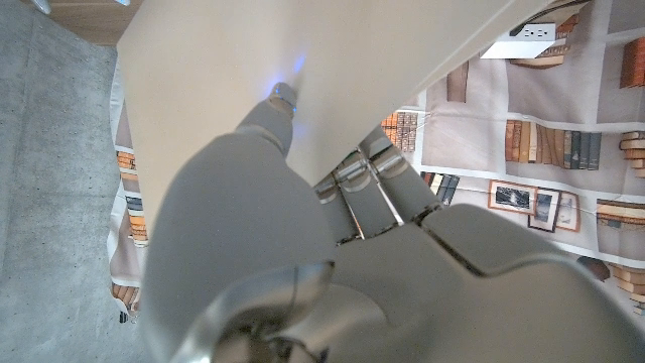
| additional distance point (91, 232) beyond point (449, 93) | 212 mm |
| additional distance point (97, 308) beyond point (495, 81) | 264 mm |
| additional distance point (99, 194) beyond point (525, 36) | 305 mm |
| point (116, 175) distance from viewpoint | 936 mm |
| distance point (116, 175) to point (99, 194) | 91 mm |
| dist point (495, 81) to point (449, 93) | 125 mm |
